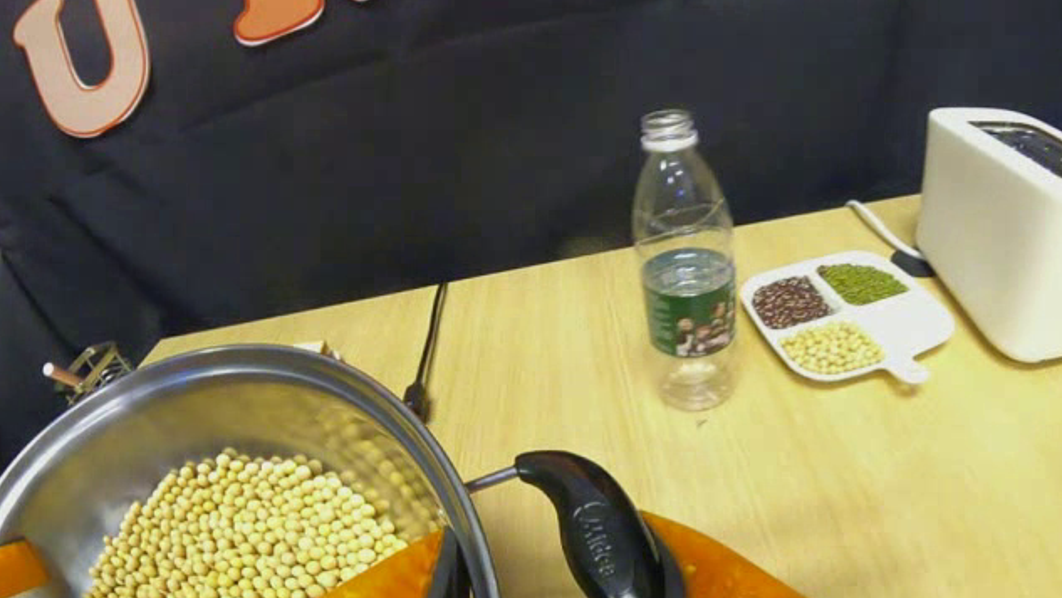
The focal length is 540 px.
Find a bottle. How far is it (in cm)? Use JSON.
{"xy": [680, 207], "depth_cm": 28.9}
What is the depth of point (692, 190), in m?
0.285
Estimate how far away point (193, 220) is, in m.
0.619
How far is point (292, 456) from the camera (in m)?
0.226
